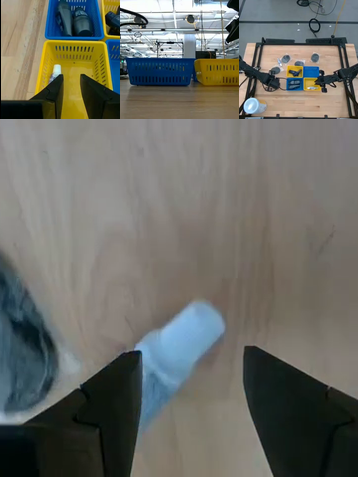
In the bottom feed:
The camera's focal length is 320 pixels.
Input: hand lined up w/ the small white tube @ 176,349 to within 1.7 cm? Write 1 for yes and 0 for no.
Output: 1
